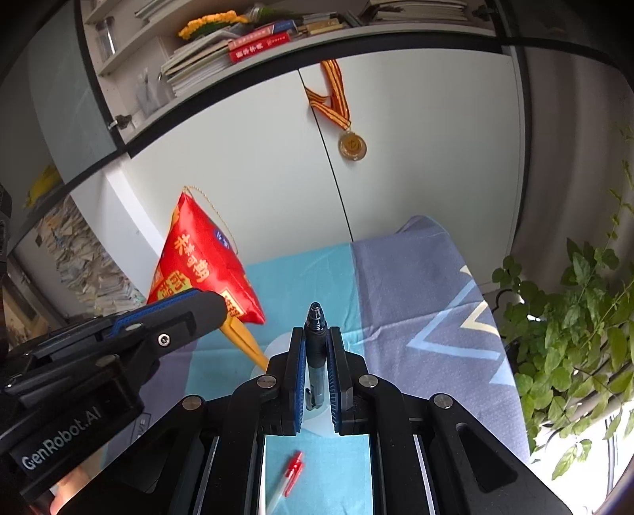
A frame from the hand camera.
- In this picture, how far from the camera is pixel column 445, row 214?
- 22.6 inches, roughly.
- I want to know how far pixel column 114, row 182 is from the camera.
- Maybe 18.3 inches.
- Which one is less deep in the scene, pixel column 196, row 264 or pixel column 282, row 131?
- Pixel column 196, row 264 is closer.
- Pixel column 329, row 449 or pixel column 389, row 89, farther from camera?
- Pixel column 389, row 89, it's more distant.
- What is the distance between pixel column 196, row 264 and pixel column 445, row 214, measured point to point?
- 23.4 inches or so.
